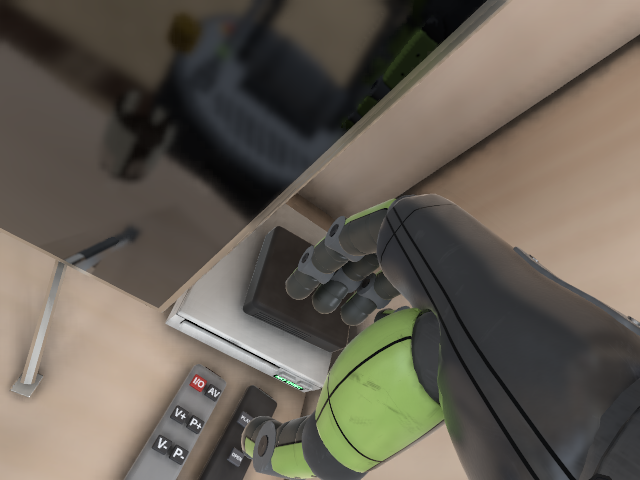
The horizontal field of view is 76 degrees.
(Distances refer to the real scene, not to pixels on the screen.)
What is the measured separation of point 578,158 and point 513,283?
421 mm

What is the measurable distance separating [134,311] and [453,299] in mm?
489

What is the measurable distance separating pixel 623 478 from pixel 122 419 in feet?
1.636

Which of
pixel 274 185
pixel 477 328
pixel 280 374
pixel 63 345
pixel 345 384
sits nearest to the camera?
pixel 477 328

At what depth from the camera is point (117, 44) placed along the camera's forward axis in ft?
0.693

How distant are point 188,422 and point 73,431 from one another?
4.47 inches

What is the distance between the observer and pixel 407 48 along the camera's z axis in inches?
7.07

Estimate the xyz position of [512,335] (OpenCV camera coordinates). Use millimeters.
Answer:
(36, 18, 77)

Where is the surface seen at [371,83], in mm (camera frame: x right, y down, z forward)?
(25, -75, 196)

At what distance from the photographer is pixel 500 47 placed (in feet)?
1.602

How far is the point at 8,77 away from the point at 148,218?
0.123m

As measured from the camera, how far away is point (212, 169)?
0.265 m

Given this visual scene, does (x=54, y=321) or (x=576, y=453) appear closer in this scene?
(x=576, y=453)

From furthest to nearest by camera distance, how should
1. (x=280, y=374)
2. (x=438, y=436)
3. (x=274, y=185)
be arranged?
1. (x=280, y=374)
2. (x=438, y=436)
3. (x=274, y=185)

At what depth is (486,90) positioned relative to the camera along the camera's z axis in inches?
20.90

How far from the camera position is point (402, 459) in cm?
40.1

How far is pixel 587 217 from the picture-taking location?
1.249 ft

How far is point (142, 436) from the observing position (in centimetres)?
45.3

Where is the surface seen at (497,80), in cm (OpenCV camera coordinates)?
(22.4, -20.1, 51.8)

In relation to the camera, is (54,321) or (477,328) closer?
(477,328)

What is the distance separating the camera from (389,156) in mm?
645

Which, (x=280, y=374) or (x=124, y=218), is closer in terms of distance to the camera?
(x=124, y=218)

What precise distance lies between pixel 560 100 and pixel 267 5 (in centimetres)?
45.8
